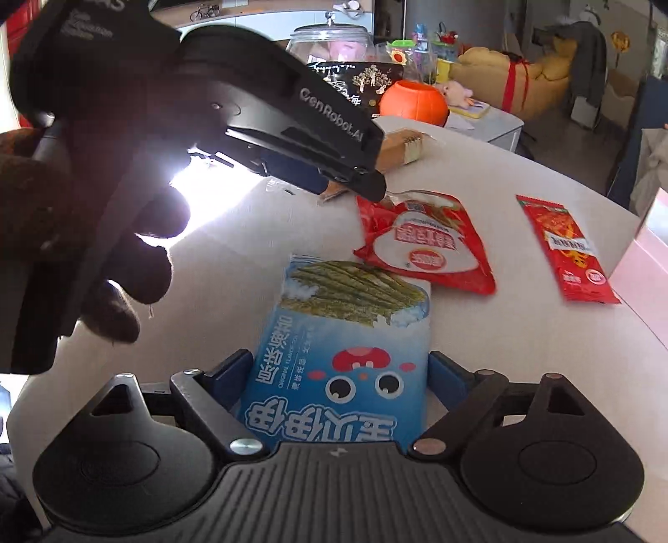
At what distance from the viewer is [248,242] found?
8.97 inches

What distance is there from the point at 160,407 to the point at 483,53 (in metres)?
1.932

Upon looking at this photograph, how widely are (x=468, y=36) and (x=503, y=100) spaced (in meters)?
2.712

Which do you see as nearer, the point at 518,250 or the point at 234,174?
the point at 518,250

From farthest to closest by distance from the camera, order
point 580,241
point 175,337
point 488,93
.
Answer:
point 488,93 → point 580,241 → point 175,337

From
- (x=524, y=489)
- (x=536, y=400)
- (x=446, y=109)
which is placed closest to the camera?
(x=524, y=489)

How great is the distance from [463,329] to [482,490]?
5.61 inches

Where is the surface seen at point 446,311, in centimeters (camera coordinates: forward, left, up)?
(18.3, -6.6, -1.8)

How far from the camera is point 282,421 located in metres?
0.108

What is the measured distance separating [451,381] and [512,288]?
12.6cm

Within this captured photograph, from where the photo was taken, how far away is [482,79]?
1.318 meters

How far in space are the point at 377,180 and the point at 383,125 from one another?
0.308m

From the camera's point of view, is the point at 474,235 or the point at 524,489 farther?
the point at 474,235

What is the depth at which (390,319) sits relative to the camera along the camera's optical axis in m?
0.139

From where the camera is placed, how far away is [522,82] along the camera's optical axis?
1.216m

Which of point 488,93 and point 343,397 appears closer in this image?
point 343,397

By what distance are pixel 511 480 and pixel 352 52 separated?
858 millimetres

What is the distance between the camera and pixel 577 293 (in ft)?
0.595

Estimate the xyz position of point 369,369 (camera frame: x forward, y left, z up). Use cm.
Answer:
(12.2, -1.3, -3.5)

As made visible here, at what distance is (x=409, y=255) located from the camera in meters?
0.197

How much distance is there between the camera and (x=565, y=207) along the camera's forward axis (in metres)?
0.274

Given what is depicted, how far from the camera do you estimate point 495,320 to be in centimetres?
17.7

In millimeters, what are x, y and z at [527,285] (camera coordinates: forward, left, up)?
(197, -138, -2)
